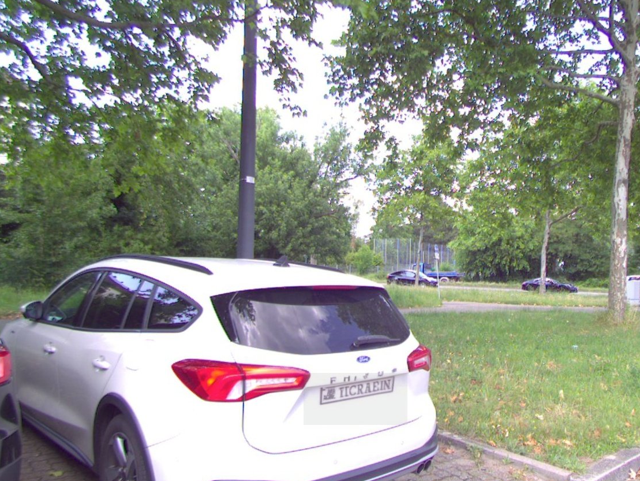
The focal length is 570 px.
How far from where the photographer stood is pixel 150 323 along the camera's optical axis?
11.1 feet

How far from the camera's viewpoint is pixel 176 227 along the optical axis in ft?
76.5

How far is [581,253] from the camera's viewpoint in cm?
5987

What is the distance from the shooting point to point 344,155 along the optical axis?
26886 mm

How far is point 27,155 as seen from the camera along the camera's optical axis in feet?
47.5

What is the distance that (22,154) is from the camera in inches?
565

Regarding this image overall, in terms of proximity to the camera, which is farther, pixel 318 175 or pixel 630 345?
pixel 318 175

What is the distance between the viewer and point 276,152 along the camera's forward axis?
92.7 ft

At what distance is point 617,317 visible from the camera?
12196mm

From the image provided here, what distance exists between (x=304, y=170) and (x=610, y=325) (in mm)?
19219

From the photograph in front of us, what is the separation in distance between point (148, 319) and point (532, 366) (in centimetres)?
554

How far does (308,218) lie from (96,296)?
23.4m

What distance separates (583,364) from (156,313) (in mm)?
6215

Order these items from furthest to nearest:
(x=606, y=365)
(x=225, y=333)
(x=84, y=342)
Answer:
(x=606, y=365) > (x=84, y=342) > (x=225, y=333)

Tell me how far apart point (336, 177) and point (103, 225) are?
35.4 ft

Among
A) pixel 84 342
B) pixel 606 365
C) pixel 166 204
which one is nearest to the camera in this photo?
pixel 84 342

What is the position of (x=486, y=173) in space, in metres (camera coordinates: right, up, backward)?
(10.77, 4.23, -36.42)

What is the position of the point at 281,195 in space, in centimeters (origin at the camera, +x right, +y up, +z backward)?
(-164, 191, -2570)

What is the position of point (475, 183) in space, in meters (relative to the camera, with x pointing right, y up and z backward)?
(9.95, 3.50, -35.85)

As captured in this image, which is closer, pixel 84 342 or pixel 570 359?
pixel 84 342

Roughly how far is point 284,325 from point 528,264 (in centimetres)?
6260

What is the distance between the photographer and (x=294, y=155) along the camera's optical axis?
1105 inches

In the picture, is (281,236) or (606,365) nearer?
(606,365)
